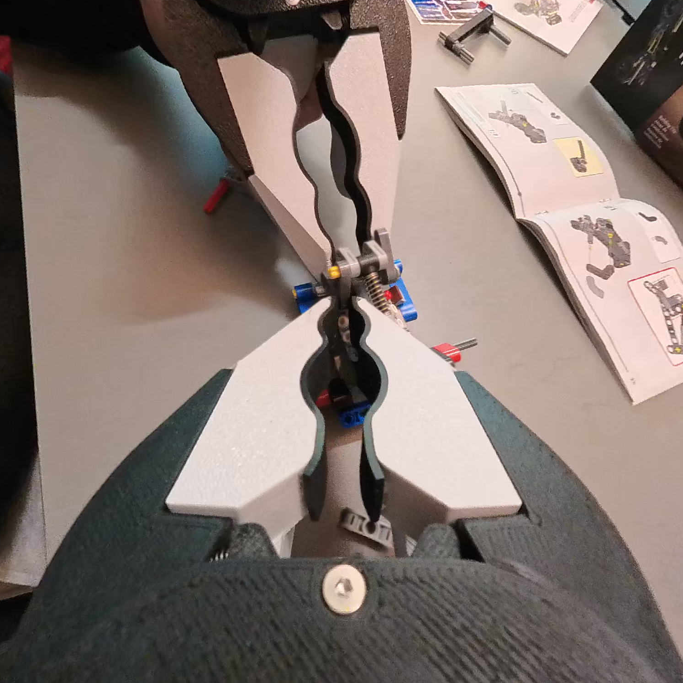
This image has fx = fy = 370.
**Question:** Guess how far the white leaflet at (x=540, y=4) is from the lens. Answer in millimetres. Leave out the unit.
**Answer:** 374

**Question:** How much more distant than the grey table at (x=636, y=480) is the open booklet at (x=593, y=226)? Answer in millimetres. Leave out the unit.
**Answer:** 49

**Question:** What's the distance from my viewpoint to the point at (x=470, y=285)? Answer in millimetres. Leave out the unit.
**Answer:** 221

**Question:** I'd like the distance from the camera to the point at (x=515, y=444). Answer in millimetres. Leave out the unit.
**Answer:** 75

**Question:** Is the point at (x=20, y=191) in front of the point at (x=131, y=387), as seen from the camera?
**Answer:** no

